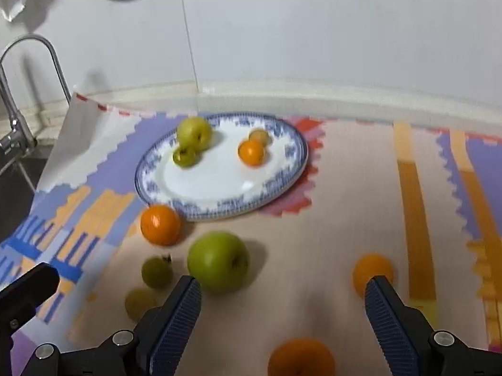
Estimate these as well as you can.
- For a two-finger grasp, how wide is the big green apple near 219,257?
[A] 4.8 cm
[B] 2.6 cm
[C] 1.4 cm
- [A]
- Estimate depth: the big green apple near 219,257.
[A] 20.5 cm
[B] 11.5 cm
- [A]
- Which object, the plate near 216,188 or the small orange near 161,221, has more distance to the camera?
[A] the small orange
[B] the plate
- [B]
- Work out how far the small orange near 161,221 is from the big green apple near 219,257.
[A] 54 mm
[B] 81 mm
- [B]
